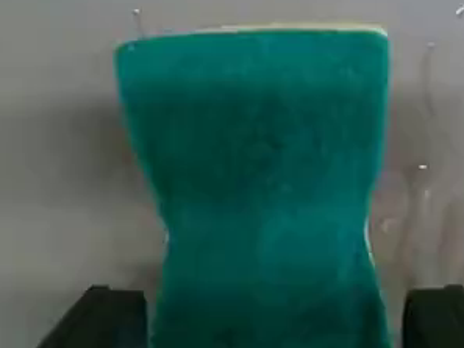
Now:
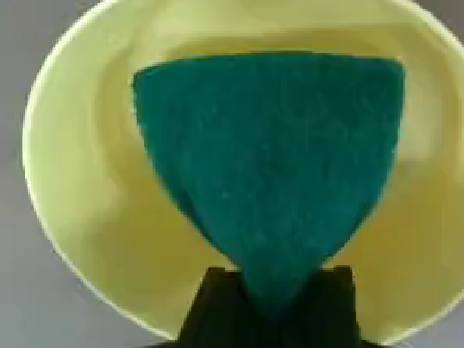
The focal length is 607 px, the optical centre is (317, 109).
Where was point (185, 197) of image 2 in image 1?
moved
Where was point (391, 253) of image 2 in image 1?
out of view
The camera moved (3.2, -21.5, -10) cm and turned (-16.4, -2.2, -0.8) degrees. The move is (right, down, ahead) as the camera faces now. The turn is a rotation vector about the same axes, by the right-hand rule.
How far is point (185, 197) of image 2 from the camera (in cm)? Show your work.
Same point in image 1: it moved, so can't triangulate
Depth: about 13.2 cm
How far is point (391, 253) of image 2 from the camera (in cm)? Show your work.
Same point in image 1: out of view, so can't triangulate
Depth: about 18.0 cm
